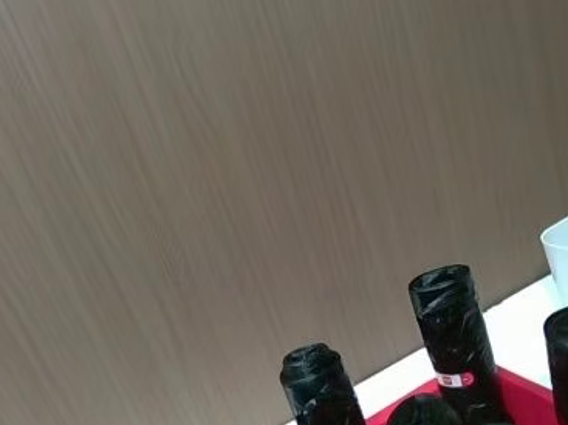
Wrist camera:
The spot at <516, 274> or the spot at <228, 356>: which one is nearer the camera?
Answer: The spot at <228, 356>
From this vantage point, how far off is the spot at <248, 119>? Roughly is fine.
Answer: About 56 cm
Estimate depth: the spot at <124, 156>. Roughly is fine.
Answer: About 52 cm
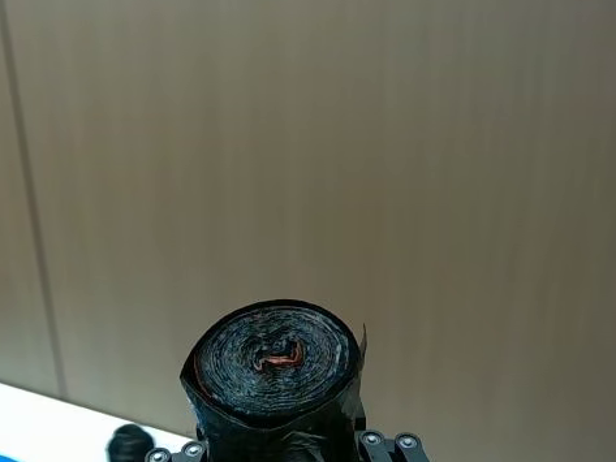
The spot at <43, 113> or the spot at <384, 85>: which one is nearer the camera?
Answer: The spot at <384, 85>
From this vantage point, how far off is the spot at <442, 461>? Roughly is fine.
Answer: About 51 cm
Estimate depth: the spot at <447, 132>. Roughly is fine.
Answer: About 43 cm
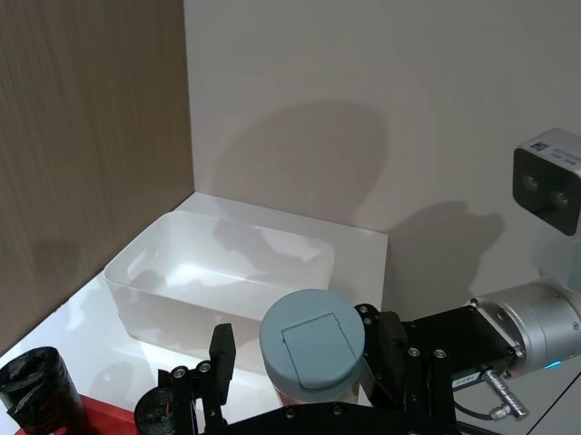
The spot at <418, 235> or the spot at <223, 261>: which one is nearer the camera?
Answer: The spot at <223, 261>
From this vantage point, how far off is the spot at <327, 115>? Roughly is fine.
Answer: About 73 cm
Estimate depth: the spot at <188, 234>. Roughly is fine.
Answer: About 64 cm
